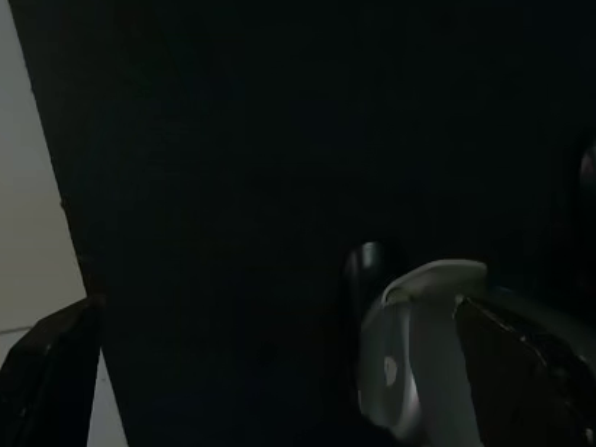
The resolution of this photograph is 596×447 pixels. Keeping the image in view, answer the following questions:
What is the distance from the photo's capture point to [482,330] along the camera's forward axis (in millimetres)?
104

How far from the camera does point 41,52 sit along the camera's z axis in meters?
0.59

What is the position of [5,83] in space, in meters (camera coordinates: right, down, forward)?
(-0.300, -0.144, 0.591)

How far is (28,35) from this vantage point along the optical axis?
59.2 cm

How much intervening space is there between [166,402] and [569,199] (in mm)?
474

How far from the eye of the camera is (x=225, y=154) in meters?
0.61

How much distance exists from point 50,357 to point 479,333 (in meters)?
0.07

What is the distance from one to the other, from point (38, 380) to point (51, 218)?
1.908ft

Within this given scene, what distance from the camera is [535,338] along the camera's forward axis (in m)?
0.09

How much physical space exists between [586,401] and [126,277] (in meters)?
0.59

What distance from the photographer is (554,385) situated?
8.0 cm

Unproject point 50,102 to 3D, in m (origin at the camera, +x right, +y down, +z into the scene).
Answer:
(-0.255, -0.125, 0.598)

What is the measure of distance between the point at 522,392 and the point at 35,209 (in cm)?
60.7

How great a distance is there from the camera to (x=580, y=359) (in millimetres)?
86

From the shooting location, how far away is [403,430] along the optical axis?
29.7cm

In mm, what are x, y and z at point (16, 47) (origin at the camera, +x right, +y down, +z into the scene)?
(-282, -177, 582)

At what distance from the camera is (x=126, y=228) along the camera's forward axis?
0.62 m

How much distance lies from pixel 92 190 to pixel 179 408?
256 millimetres
